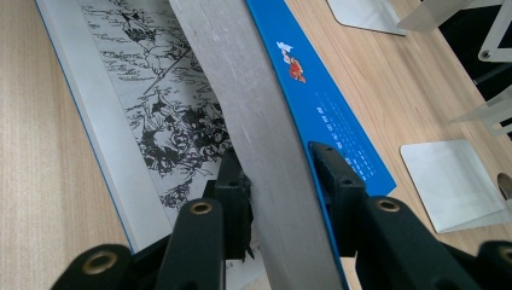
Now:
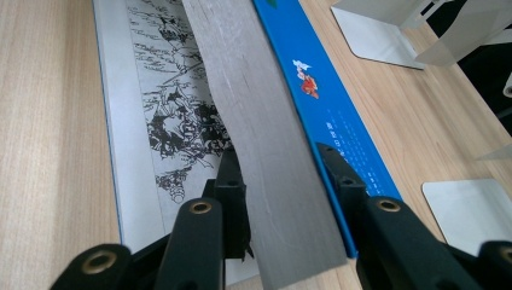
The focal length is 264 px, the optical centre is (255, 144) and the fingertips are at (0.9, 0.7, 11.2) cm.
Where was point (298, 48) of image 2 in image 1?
[281, 30]
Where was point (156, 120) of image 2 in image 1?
[146, 137]
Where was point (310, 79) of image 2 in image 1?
[295, 61]
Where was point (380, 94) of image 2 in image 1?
[363, 62]
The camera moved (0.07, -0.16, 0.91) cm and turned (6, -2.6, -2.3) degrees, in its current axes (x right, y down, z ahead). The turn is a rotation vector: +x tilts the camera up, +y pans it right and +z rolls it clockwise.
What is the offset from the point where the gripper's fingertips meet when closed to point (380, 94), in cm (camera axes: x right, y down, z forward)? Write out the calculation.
Same point in image 1: (363, 62)
Lens distortion: small
With the camera's turn undone = (363, 62) rotated by (-6, 2.6, 2.3) degrees = (377, 95)
Parallax in x = 377 - 380 = -3 px, too small to triangulate
Depth by eye: about 28.3 cm
Right of the camera: about 13.6 cm
Down from the camera: about -5.4 cm
From the fingertips = (right, down, depth) - fingertips = (13.6, -5.4, 28.3) - (0.9, 0.7, 11.2) = (12.7, -6.1, 17.1) cm
Would the fingertips close on that exact spot? no
